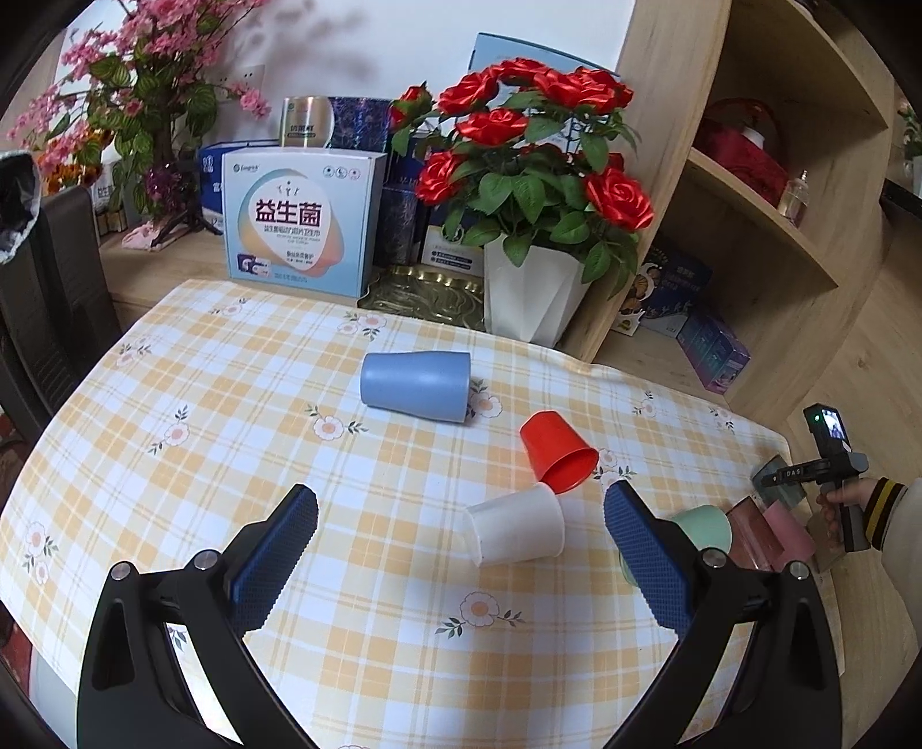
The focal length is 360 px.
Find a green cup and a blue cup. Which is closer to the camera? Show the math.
Green cup: pixel (706, 524), depth ≈ 25.8 cm
Blue cup: pixel (418, 383), depth ≈ 33.2 cm
Depths: 25.8 < 33.2
Answer: green cup
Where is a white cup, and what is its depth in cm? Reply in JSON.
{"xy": [520, 526], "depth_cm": 24.5}
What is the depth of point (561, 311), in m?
0.465
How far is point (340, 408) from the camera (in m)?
0.355
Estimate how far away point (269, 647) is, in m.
0.174
